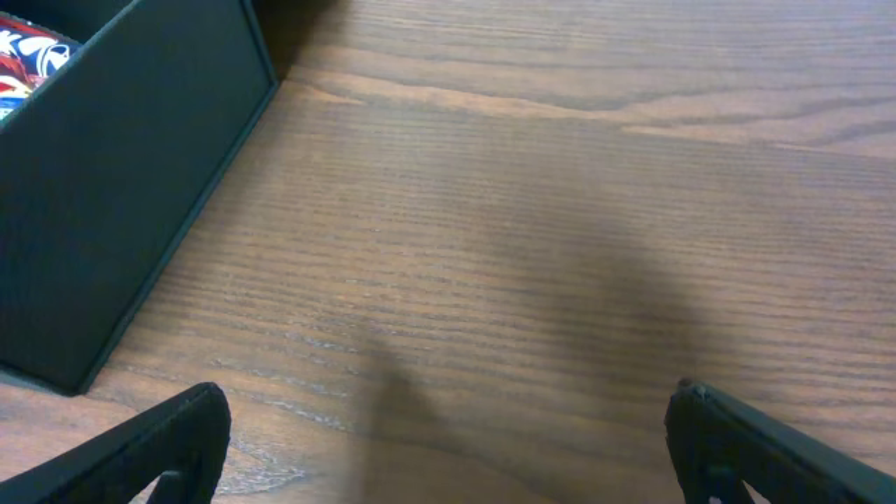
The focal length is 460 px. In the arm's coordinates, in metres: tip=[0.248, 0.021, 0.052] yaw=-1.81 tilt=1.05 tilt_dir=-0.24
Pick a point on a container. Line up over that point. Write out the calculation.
Container: pixel (126, 182)
Spot straight below the gripper: (446, 471)
Error right in the image ≈ -0.117 m
Error up in the image ≈ 0.090 m
Image right, in the arm's axes = (cos(yaw), sin(yaw)) = (cos(-1.81), sin(-1.81)) = (-0.237, -0.972)
Image up, in the arm's axes = (-sin(yaw), cos(yaw)) = (0.972, -0.237)
Move = error right × image right + error up × image up = -0.117 × (-0.237, -0.972) + 0.090 × (0.972, -0.237) = (0.115, 0.092) m
Goal = tip + move = (0.248, 0.021) + (0.115, 0.092) = (0.363, 0.113) m
Length of the move = √(0.115² + 0.092²) = 0.147 m
Lined up before moving (within 0.02 m)? 0.147 ≥ 0.02, so no
